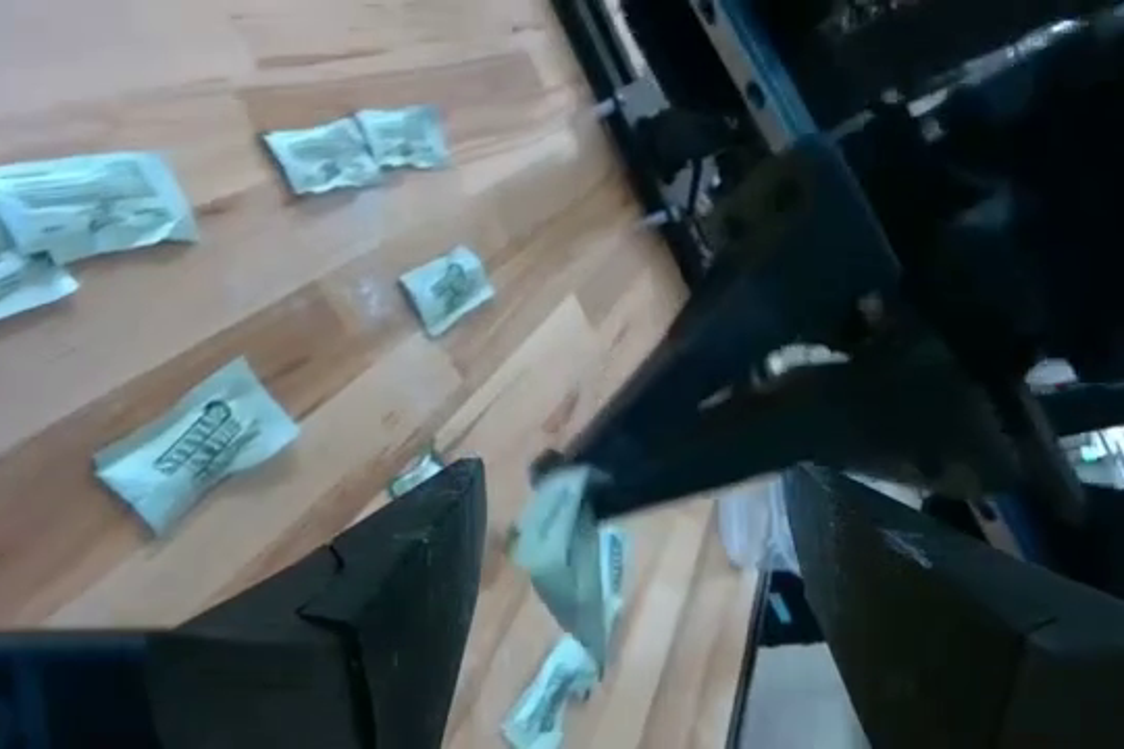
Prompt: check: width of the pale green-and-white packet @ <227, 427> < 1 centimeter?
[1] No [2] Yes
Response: 1

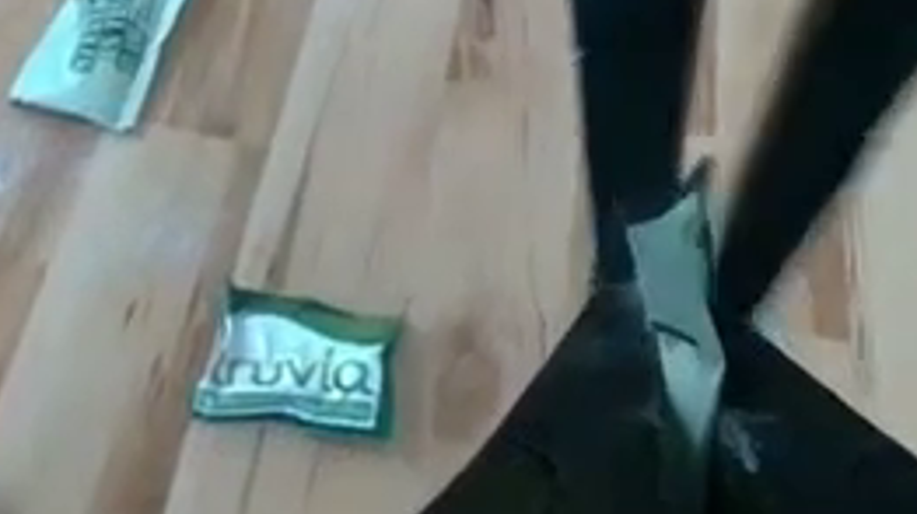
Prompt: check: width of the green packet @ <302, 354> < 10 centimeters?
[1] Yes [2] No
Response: 1

